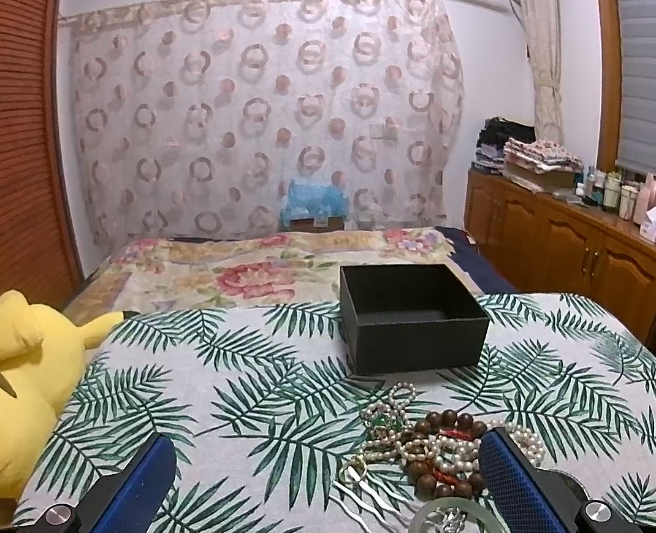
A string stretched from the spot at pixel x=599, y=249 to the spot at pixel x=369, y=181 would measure 1.4 metres.
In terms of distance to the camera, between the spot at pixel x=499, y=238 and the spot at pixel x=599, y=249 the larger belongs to the spot at pixel x=499, y=238.
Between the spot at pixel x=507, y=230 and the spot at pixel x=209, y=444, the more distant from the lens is the spot at pixel x=507, y=230.
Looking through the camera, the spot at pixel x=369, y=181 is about 2.2 metres away.
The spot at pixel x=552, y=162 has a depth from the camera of 1.6 metres.
